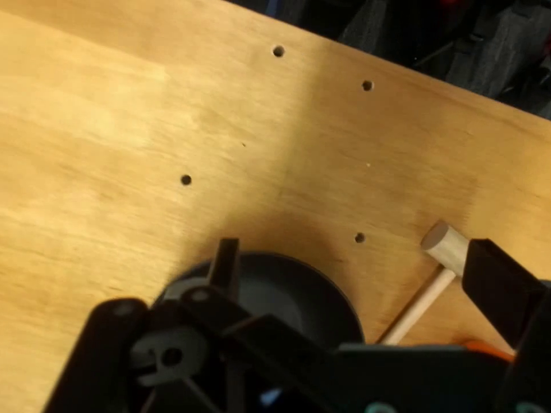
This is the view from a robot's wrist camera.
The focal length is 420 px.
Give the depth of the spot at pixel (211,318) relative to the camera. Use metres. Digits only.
0.104
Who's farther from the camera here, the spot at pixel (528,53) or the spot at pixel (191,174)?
spot at pixel (528,53)
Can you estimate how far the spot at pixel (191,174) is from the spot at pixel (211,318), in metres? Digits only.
0.260
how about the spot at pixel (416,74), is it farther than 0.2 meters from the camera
Yes
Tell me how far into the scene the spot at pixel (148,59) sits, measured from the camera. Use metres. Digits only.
0.352
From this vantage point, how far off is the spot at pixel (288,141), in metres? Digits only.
0.357
